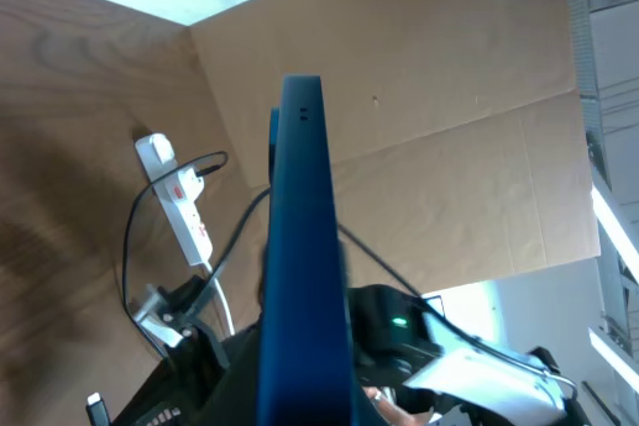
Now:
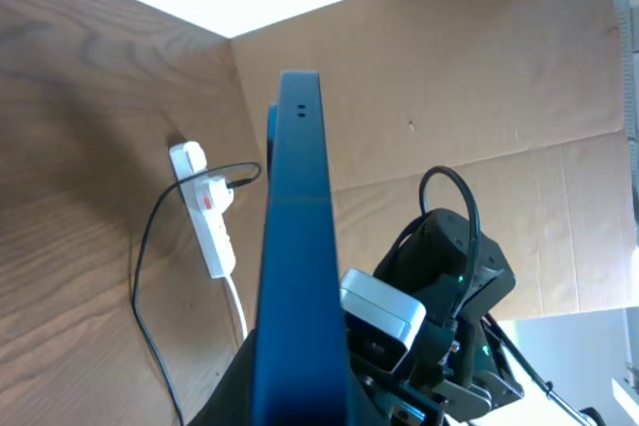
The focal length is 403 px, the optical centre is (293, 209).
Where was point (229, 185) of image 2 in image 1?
[198, 174]
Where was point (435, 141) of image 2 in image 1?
[400, 114]
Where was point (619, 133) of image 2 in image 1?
[572, 94]
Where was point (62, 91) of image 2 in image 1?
[18, 93]
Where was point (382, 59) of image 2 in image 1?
[342, 37]
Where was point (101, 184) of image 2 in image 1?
[69, 182]
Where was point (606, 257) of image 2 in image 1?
[567, 213]
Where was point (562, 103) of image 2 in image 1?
[518, 67]
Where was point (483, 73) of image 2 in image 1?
[441, 44]
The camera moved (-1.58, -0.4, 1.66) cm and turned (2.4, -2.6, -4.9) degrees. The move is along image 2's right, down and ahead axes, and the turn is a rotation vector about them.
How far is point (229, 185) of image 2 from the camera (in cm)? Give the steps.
Match in image 1: (198, 174)
Lens distortion: small
With the camera's turn undone = (198, 174) rotated by (-2.4, 2.6, 4.9) degrees = (220, 184)
Shift in x = 220 − 229 = -9 px, too small to triangulate
Estimated depth ≈ 58.4 cm
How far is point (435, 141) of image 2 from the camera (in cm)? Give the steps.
Match in image 1: (400, 114)
Lens distortion: small
With the camera's turn undone = (400, 114) rotated by (-2.4, 2.6, 4.9) degrees = (426, 141)
Shift in x = 426 − 435 = -9 px, too small to triangulate
Estimated depth ≈ 89.0 cm
